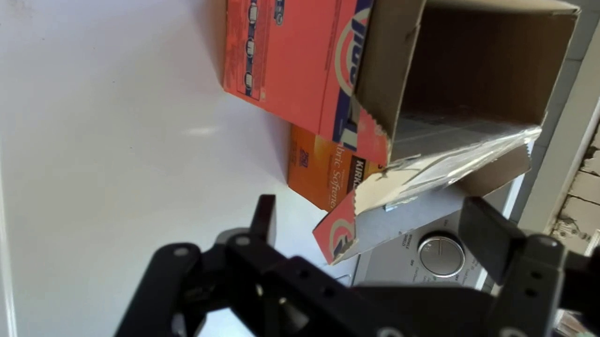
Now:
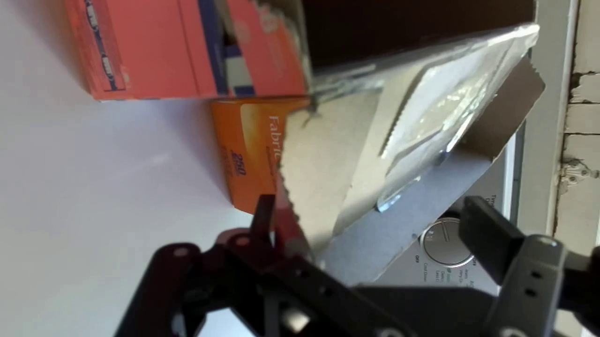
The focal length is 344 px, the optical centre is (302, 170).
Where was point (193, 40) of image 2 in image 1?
[327, 107]
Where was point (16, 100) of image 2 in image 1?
[181, 85]
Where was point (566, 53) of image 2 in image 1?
[589, 129]
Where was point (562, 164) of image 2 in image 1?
[558, 220]
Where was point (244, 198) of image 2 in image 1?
[298, 182]
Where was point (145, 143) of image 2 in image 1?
[244, 128]
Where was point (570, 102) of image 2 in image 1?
[580, 169]
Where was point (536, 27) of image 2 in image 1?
[539, 130]
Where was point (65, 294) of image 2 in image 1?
[171, 217]
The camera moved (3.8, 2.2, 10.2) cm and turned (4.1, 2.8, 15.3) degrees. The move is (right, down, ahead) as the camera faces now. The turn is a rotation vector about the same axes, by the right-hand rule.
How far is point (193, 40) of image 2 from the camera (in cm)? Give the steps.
Same point in image 1: (327, 107)
Lens distortion: small
Without the rotation = (327, 107) rotated by (-4.1, -2.8, -15.3) degrees = (296, 130)
Disparity in x = 296 - 193 = 103 px
Pixels from centre = 296 - 302 = -6 px
Depth = (focal length × move right - pixels from centre × move ahead) / disparity = (344 × 3.8 - (-6) × 10.2) / 103 = (1307.2 - (-61.2)) / 103 = 1368.4 / 103 = 13.3 cm
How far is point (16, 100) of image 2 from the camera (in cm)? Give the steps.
Same point in image 1: (181, 85)
Lens distortion: small
Without the rotation = (181, 85) rotated by (-4.1, -2.8, -15.3) degrees = (148, 146)
Disparity in x = 148 - 16 = 132 px
Pixels from centre = 148 - 302 = -154 px
Depth = (focal length × move right - pixels from centre × move ahead) / disparity = (344 × 3.8 - (-154) × 10.2) / 132 = (1307.2 - (-1570.8)) / 132 = 2878 / 132 = 21.8 cm
